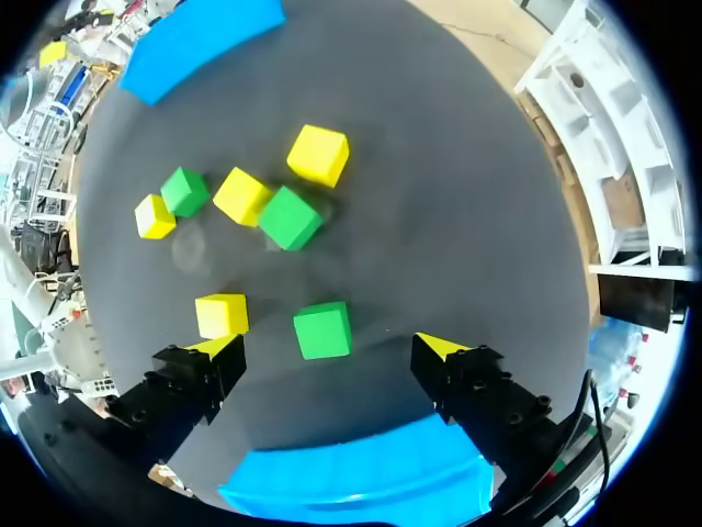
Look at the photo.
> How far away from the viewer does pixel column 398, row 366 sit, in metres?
~0.152 m.
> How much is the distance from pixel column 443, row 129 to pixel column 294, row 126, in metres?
~0.118 m.
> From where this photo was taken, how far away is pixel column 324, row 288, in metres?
~0.160 m.
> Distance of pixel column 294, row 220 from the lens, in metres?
~0.134 m.
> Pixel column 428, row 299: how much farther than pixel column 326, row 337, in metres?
~0.020 m.
